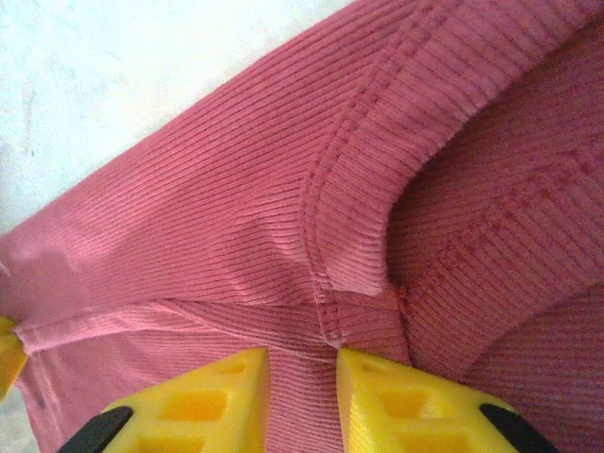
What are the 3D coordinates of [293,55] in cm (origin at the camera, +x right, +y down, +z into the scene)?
(-0.1, -3.8, 8.1)

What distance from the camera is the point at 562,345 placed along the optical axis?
65 millimetres

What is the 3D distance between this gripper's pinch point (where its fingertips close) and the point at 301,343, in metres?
0.007

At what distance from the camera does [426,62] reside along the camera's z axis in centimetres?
6.2

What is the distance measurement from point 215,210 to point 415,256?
5.8cm

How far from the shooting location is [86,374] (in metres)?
0.21

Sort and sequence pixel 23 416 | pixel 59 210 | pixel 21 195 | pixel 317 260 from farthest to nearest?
1. pixel 23 416
2. pixel 21 195
3. pixel 59 210
4. pixel 317 260

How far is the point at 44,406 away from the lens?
0.27m

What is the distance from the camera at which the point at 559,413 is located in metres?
0.07

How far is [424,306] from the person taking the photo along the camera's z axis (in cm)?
7.6

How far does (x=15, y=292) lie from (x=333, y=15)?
10.26 inches

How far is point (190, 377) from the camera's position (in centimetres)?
7.4

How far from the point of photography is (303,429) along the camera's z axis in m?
0.11

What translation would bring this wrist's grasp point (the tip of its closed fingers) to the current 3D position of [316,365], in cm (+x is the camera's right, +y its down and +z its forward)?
(0.4, 0.2, 0.6)

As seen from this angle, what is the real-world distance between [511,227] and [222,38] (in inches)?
3.25

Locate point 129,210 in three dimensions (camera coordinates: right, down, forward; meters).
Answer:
(-0.060, -0.006, 0.132)

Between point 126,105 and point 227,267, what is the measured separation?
70 millimetres

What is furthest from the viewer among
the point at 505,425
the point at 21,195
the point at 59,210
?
the point at 21,195

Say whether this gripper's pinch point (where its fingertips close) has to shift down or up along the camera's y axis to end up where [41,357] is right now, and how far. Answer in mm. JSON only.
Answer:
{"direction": "down", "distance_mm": 51}

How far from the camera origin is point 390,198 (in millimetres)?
72

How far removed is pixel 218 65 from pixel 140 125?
4.3 centimetres

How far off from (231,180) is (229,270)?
1.02 inches

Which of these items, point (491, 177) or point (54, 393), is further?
point (54, 393)

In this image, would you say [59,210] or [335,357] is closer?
[335,357]

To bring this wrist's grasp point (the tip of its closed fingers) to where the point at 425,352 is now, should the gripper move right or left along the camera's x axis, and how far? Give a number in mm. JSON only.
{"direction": "right", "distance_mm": 26}

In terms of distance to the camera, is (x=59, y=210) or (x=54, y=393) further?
(x=54, y=393)

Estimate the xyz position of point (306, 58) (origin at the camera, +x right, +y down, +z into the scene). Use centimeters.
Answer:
(0.2, -3.7, 7.9)
